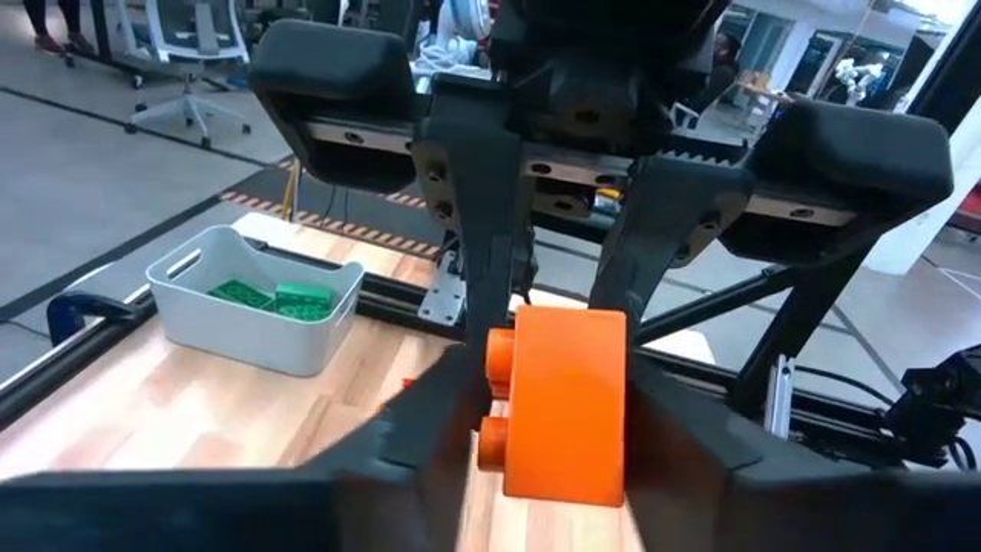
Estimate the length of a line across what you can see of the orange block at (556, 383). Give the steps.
True span ≈ 3.3 cm
Opposite edges: (548, 499), (562, 306)
Span in the image = √((562 - 548)² + (499 - 306)²) = 194 px
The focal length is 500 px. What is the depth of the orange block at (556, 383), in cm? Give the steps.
Distance = focal length · true span / span in the image = 500 · 3.3 / 194 = 8.5 cm
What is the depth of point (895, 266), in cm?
358.9
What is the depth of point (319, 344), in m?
0.52
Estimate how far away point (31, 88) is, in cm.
308.5
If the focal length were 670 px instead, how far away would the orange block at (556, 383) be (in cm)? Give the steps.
Distance = focal length · true span / span in the image = 670 · 3.3 / 194 = 11.4 cm
